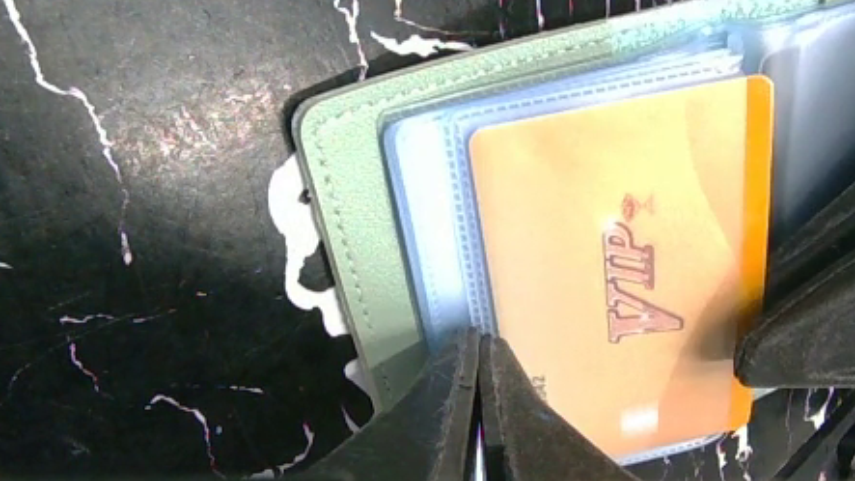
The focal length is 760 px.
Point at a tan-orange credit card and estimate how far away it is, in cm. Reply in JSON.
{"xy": [622, 209], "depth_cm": 13.9}
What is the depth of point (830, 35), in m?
0.14
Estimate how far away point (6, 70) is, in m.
0.09
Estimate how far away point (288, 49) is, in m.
0.11
